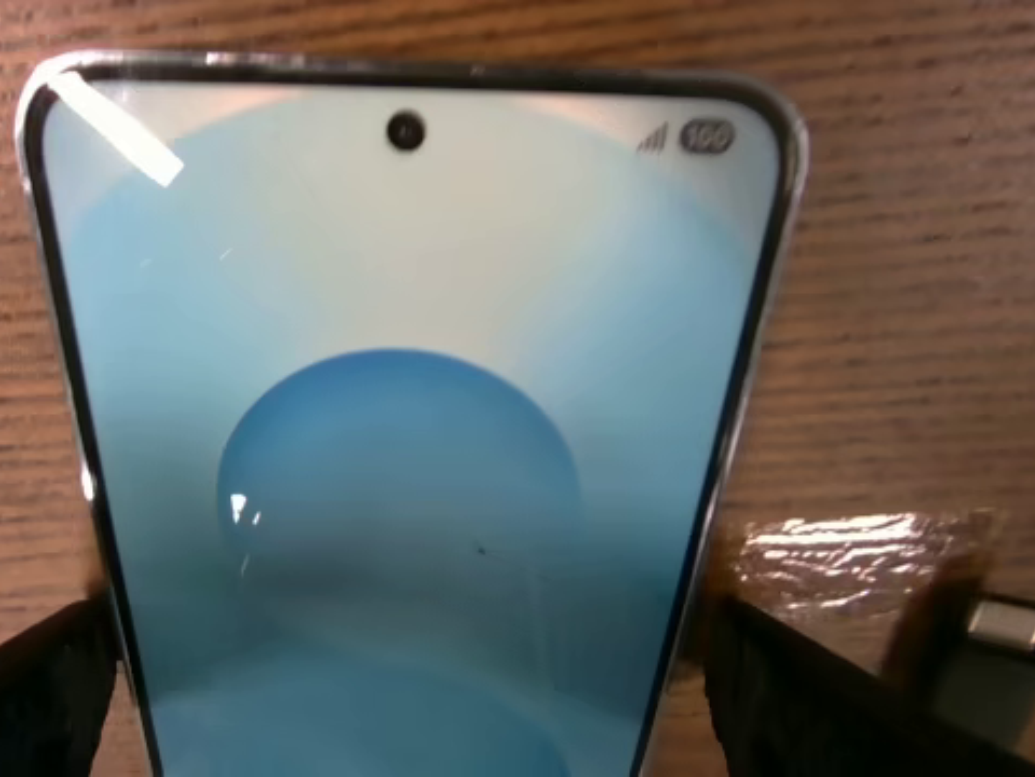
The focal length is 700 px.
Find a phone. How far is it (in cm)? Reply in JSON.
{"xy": [412, 268], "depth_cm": 7.4}
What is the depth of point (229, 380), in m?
0.079
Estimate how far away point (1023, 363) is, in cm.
8.2
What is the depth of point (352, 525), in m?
0.087
